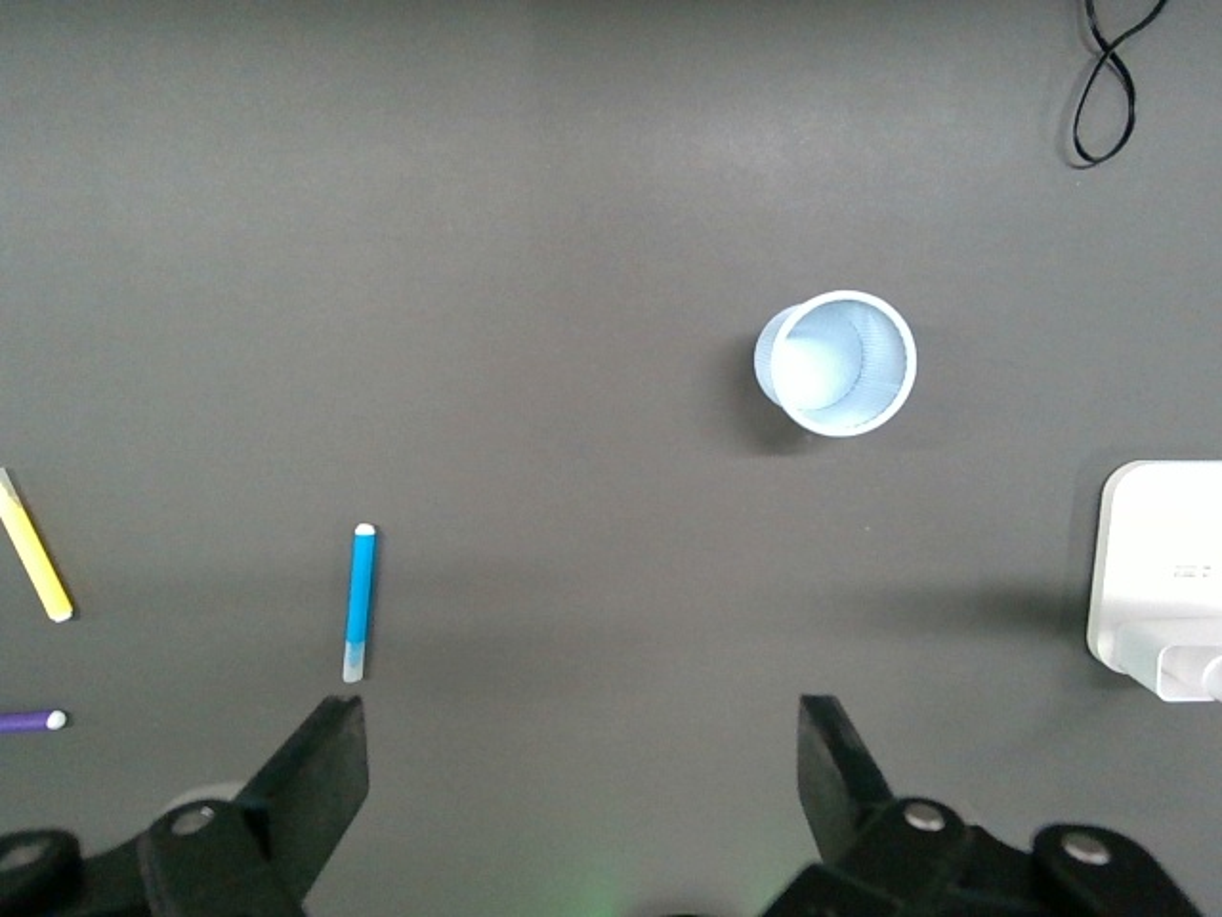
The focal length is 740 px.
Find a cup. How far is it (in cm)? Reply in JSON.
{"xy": [837, 354], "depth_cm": 53.6}
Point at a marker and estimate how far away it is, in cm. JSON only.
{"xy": [367, 535], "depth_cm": 57.5}
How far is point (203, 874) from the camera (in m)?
0.092
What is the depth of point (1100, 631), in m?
0.572
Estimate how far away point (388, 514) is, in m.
0.583
